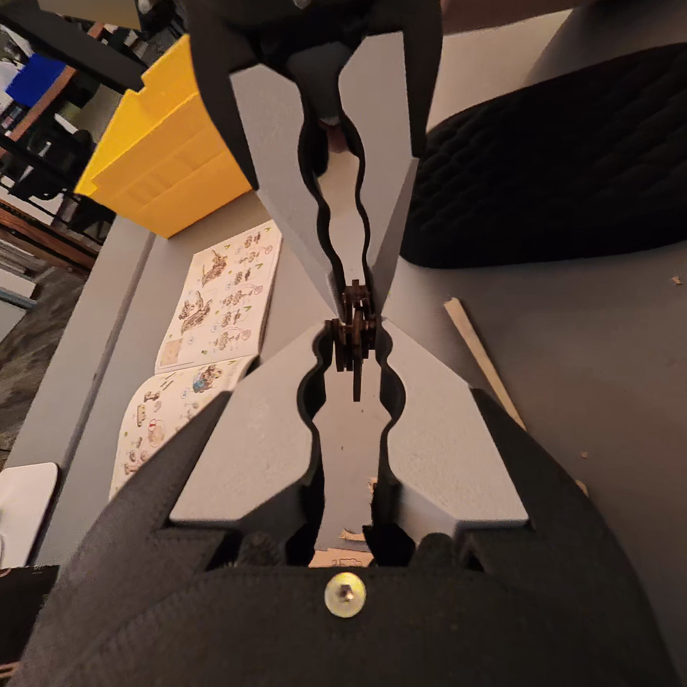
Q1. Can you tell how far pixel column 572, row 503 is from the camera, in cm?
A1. The depth is 6.3 cm.

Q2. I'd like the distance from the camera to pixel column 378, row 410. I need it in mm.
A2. Depth: 206 mm.

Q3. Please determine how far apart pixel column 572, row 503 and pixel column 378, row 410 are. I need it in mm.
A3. It's about 145 mm.

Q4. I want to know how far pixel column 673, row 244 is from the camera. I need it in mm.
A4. It's about 159 mm away.

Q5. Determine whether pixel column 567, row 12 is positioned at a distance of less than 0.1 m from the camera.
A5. no

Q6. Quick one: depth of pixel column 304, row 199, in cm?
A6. Its depth is about 14.0 cm.

